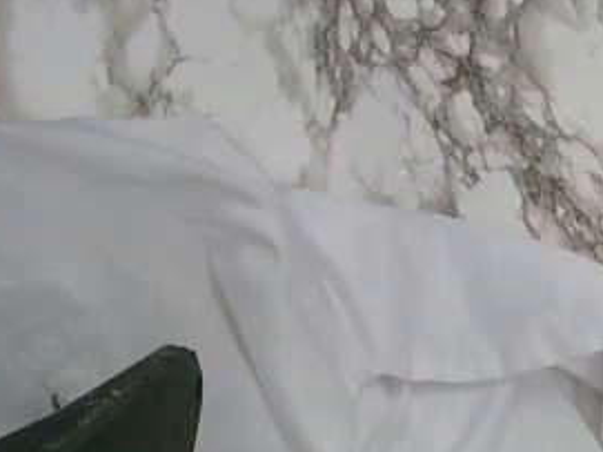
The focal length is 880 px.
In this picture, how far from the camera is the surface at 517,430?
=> About 0.440 meters
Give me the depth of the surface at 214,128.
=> About 0.424 meters
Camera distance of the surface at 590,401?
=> About 0.459 meters
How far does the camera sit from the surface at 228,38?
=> About 0.553 meters
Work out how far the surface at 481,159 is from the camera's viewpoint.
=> About 0.530 meters
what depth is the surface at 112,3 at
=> About 0.557 meters
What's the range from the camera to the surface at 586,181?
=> About 0.530 meters
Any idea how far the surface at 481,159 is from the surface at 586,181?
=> About 0.068 meters
